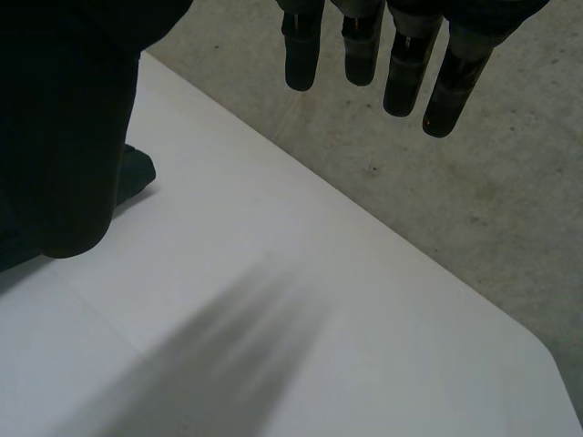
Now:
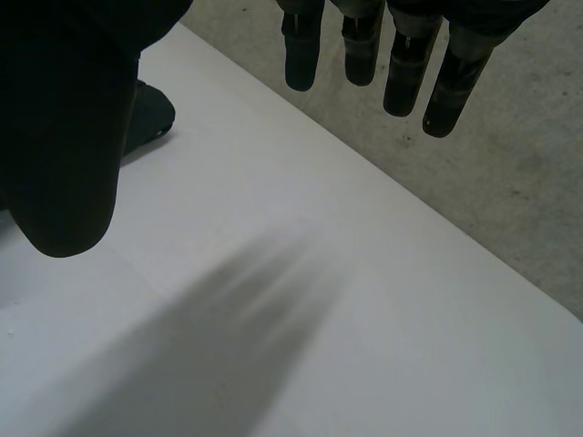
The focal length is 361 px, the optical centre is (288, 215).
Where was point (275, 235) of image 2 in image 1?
[242, 272]
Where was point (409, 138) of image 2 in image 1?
[375, 168]
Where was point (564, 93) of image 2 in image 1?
[511, 128]
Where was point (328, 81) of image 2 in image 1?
[298, 115]
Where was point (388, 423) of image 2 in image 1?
out of view
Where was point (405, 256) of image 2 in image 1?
[371, 285]
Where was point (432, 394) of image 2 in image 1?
[391, 422]
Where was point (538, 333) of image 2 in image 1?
[498, 354]
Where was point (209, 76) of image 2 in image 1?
[182, 112]
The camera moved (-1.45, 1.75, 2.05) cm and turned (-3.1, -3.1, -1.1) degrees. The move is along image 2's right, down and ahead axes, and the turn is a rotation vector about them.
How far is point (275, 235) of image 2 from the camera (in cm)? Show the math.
In image 1: (242, 272)
Lens distortion: small
Corrected for the turn = (242, 272) rotated by (3.1, 3.1, 1.1) degrees = (261, 251)
Parallax in y = 251 - 235 = 16 px
Pixels from centre = 251 - 215 = 36 px
Depth = (focal length * move down - pixels from centre * move ahead) / parallax = (361 * 1.75 - 36 * 2.05) / 16 = (631.75 - 73.8) / 16 = 557.95 / 16 = 34.9 cm
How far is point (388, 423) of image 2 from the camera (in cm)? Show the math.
In image 1: out of view, so can't triangulate
Estimated depth ≈ 24.5 cm
